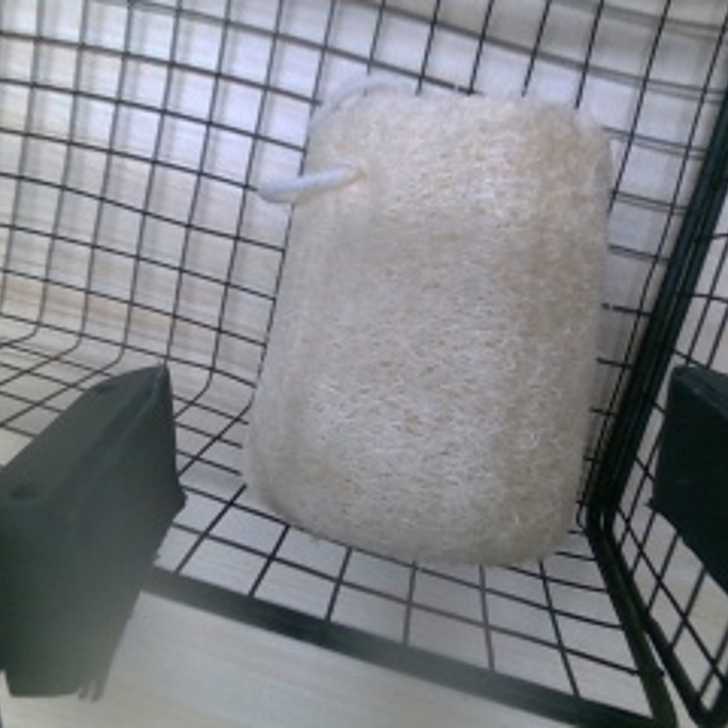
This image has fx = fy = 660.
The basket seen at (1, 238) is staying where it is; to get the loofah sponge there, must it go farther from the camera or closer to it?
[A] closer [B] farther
[B]
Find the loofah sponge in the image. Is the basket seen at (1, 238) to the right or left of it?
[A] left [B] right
[A]
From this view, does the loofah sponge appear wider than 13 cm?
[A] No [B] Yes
[A]
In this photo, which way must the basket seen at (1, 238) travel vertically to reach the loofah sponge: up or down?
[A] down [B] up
[A]
